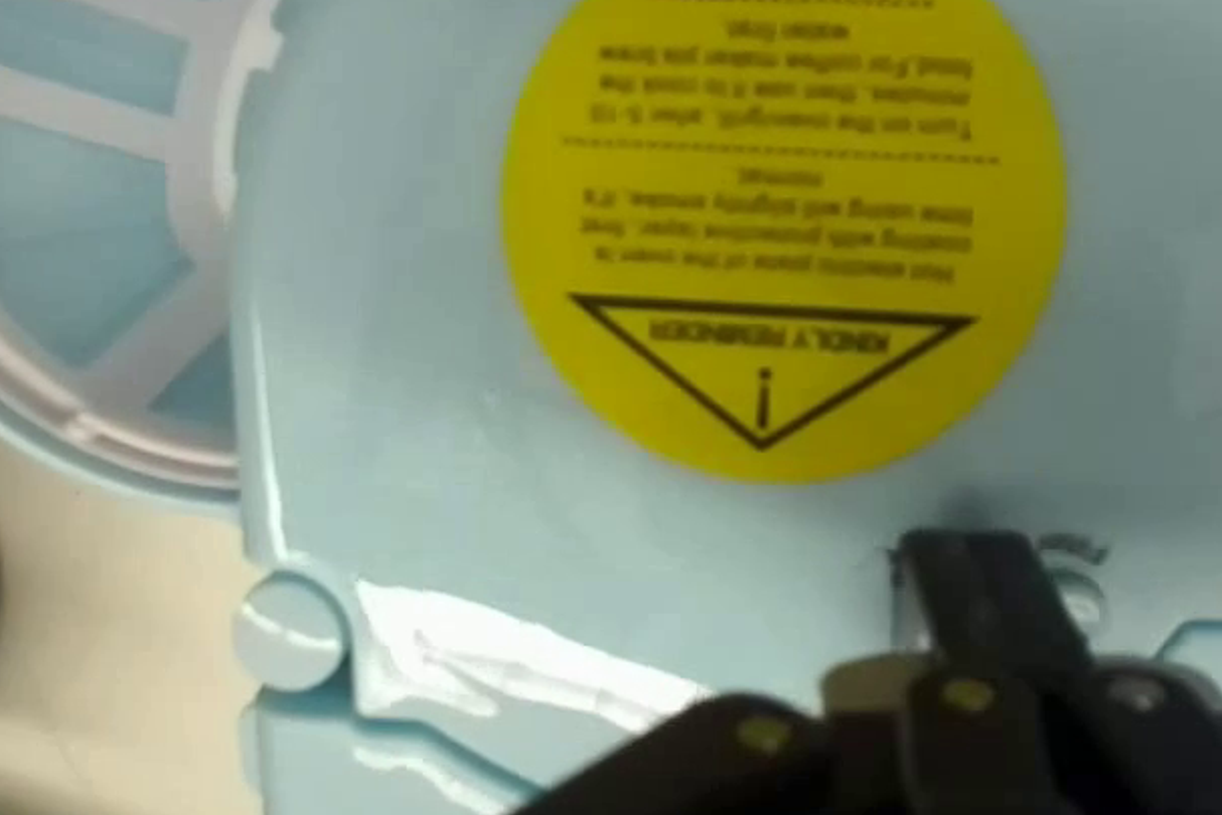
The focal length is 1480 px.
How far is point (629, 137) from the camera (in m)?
0.172
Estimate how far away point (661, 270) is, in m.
0.175
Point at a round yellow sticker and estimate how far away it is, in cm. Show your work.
Position in the image: (784, 172)
Endpoints: (502, 198), (1063, 198)
Apparent size = 1063 - 502 = 561 px
Real size ≈ 6.5 cm
Distance = focal length * real size / apparent size = 1480 * 6.5 / 561 = 17.1 cm
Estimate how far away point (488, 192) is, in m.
0.175
